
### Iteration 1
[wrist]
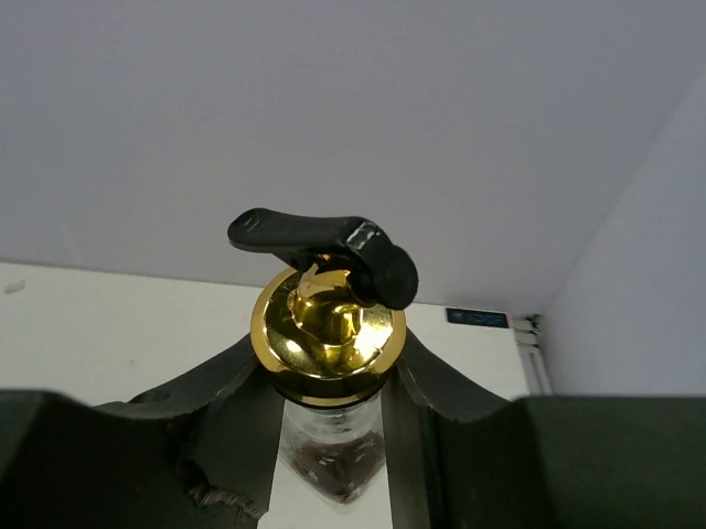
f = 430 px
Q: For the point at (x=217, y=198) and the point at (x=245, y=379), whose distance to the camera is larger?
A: the point at (x=217, y=198)

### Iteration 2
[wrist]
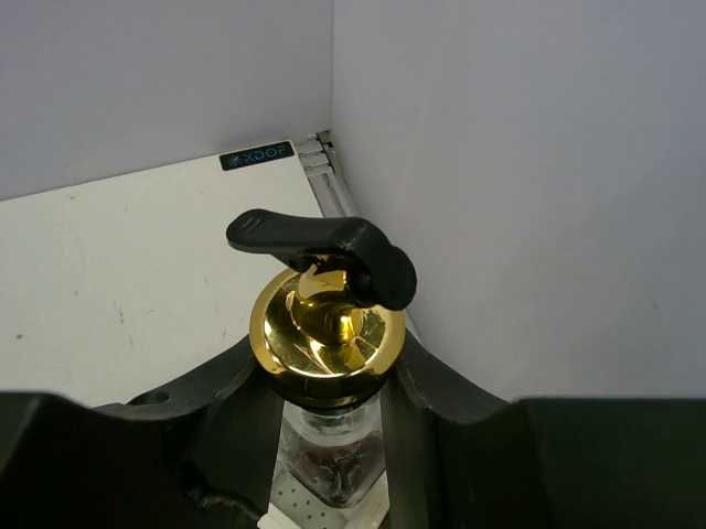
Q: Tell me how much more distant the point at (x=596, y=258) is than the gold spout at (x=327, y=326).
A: around 16.5 cm
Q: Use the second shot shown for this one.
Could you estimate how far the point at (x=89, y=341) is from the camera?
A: around 49.9 cm
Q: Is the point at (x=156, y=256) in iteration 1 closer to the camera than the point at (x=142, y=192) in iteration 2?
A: no
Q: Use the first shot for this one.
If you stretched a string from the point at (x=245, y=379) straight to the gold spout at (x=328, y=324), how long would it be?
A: around 2.2 cm
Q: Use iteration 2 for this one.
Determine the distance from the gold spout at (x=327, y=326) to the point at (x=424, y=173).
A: around 36.7 cm
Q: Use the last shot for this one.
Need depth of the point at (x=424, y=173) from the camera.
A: around 43.7 cm
